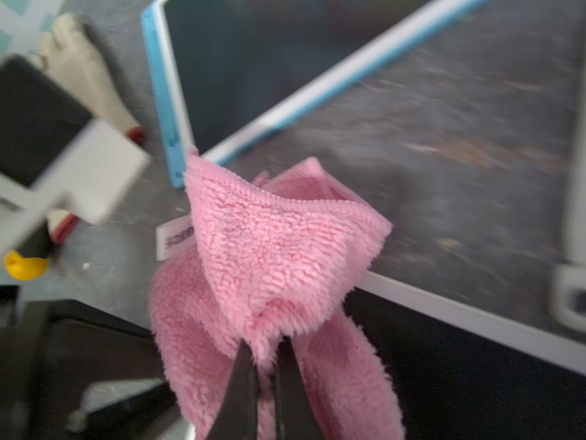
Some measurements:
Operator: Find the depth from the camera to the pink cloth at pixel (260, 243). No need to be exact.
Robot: I'd estimate 4 in.
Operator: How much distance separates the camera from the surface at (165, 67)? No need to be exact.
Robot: Somewhere near 8 in.
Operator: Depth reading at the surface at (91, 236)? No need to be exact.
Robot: Estimated at 8 in.
